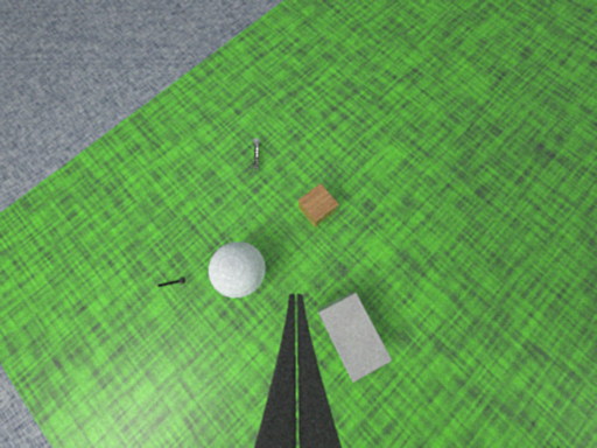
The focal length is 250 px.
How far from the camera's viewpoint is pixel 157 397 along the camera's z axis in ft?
0.86

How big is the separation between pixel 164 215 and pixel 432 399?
1.163ft

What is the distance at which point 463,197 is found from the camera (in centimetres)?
30.7

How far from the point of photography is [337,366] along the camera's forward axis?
266 millimetres

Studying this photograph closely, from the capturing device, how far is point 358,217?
303mm

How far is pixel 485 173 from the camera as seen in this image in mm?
314

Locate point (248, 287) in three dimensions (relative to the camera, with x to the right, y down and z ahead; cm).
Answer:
(-4.7, 6.1, 24.4)

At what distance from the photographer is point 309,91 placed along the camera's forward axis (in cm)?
34.6

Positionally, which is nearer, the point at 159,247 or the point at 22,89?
the point at 159,247

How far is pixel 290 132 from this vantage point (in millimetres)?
331

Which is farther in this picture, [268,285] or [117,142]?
[117,142]

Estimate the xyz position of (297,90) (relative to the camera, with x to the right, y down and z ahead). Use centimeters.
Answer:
(-0.1, -18.2, 34.6)

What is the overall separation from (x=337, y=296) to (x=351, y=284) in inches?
0.84

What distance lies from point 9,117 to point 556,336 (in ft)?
5.93

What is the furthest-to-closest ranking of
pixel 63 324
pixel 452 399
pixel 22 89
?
pixel 22 89 → pixel 63 324 → pixel 452 399

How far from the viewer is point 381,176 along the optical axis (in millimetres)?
315

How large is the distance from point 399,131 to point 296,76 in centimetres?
15.9

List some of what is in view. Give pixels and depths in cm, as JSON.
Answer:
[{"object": "ball", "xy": [237, 270], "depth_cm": 23.5}, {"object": "block", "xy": [353, 336], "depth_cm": 24.1}, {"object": "bolt", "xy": [171, 282], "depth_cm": 28.3}, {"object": "cube", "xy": [317, 204], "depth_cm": 27.5}]
